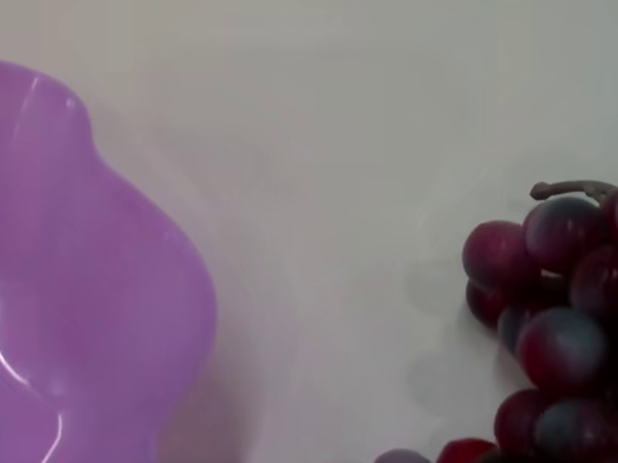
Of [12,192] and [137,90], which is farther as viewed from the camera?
[137,90]

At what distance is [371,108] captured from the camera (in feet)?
0.915

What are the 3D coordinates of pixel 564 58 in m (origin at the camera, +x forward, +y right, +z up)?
(0.284, 0.084, 0.057)

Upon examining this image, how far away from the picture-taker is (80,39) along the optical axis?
307 mm

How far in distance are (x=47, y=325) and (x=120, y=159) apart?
0.061 meters

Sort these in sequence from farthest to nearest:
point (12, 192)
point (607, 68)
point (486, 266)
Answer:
point (607, 68)
point (12, 192)
point (486, 266)

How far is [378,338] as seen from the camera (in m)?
0.234

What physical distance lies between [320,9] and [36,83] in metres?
0.115

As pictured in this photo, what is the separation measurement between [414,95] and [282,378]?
0.349ft

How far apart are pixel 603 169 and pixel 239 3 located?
5.52 inches

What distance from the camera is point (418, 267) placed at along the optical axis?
0.803 feet

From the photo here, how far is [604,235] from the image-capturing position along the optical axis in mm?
192

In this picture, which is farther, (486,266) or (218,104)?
(218,104)

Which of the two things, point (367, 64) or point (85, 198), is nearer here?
point (85, 198)

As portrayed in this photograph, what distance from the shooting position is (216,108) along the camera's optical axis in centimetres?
28.4

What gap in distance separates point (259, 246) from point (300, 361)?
0.039m

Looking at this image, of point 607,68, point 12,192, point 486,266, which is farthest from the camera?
point 607,68

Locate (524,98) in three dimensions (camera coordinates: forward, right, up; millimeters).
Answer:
(276, 69, 43)

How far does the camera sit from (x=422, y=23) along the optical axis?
11.74 inches

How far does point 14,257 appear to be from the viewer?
0.808 ft

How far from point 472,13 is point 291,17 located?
63 millimetres

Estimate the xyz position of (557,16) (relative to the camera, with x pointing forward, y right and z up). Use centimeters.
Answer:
(29.4, 8.5, 7.4)

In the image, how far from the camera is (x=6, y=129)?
0.766 feet
